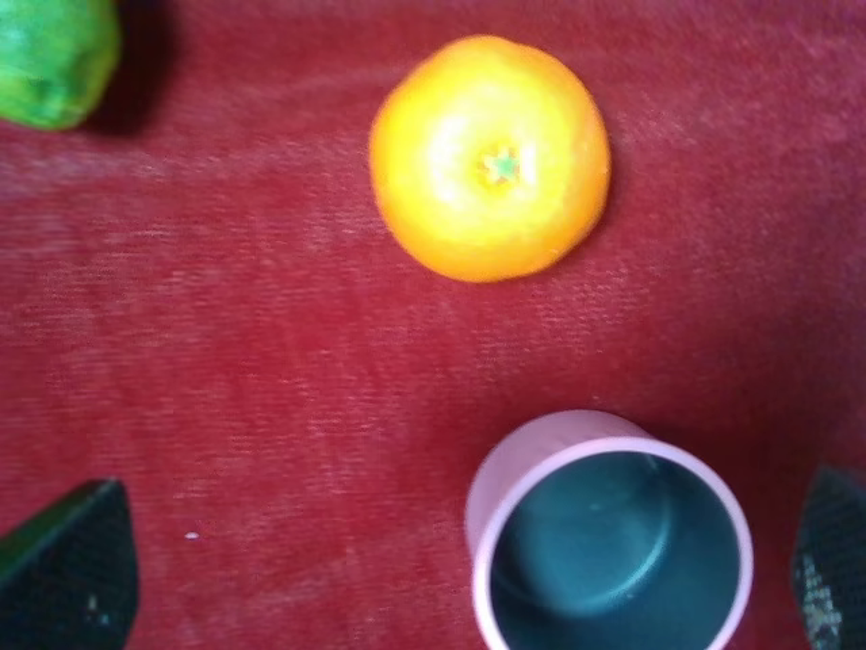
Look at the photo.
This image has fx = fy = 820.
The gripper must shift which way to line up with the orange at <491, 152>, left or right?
Right.
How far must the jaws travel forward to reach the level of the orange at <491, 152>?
About 0.134 meters.
